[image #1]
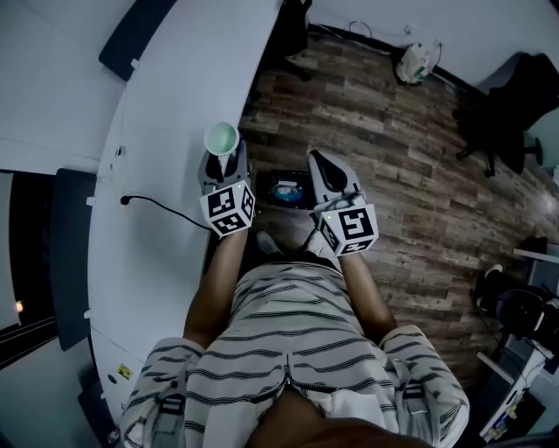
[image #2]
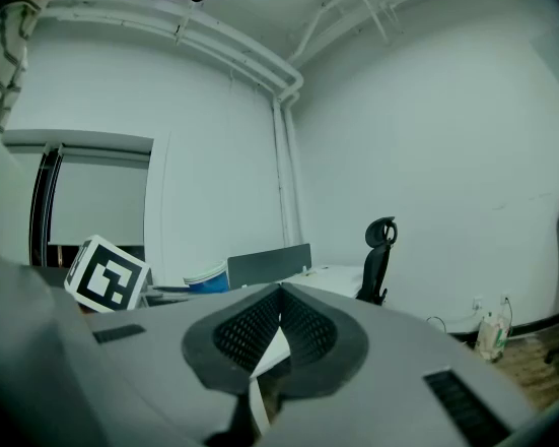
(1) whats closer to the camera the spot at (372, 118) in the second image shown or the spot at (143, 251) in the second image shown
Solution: spot at (143, 251) in the second image shown
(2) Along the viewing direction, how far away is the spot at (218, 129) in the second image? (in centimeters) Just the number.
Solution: 107.4
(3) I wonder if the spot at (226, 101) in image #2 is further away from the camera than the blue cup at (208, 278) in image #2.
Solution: yes
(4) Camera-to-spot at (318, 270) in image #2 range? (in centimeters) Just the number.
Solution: 134.1
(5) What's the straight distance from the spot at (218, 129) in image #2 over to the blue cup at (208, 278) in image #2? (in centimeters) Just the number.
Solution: 127.0
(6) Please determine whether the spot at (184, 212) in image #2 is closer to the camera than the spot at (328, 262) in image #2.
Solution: yes
